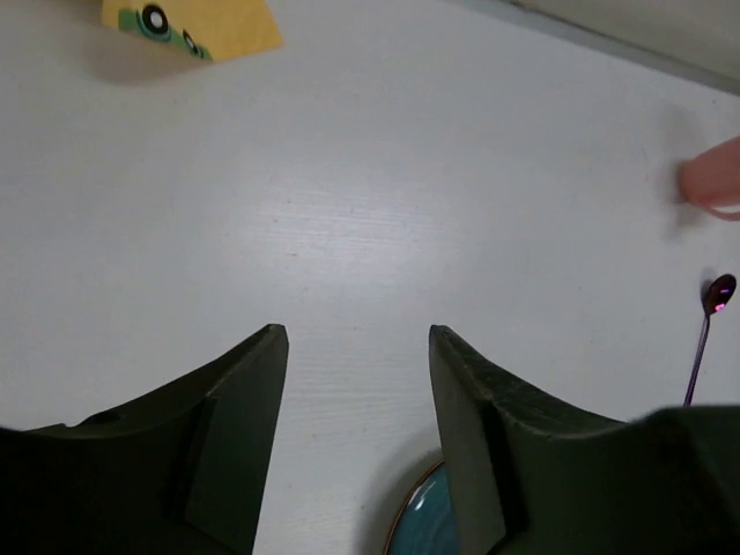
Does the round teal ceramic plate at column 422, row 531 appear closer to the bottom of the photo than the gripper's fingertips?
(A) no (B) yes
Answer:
(B) yes
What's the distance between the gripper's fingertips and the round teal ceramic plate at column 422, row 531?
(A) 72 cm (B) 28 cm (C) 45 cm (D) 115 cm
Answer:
(B) 28 cm
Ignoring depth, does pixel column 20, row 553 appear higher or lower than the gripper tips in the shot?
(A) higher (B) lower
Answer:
(B) lower
